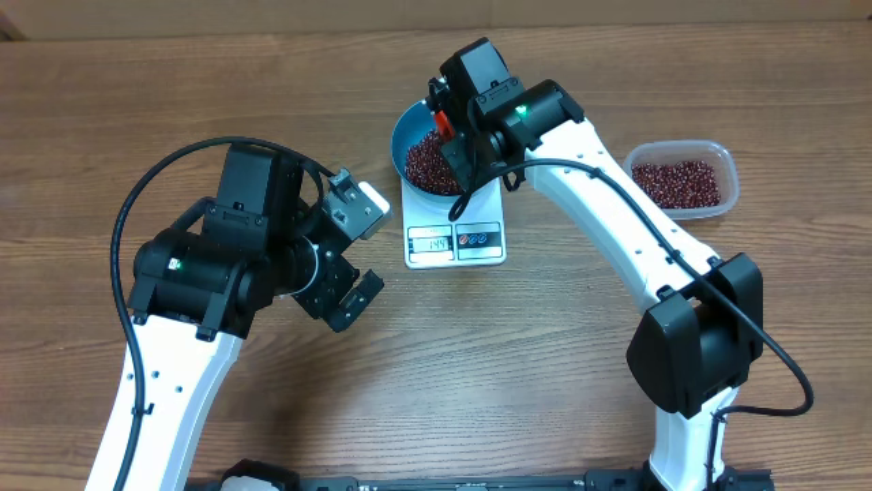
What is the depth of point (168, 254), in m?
0.420
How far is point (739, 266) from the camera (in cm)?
46.6
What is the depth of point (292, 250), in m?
0.531
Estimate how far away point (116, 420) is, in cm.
39.4
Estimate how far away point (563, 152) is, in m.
0.536
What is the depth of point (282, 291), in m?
0.539
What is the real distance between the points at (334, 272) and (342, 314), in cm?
4.6
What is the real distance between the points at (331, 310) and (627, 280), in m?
0.272
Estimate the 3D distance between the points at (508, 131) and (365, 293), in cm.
20.4
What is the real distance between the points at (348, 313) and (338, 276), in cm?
4.2
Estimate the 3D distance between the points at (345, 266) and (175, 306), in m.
0.191
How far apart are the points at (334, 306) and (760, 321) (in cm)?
37.1
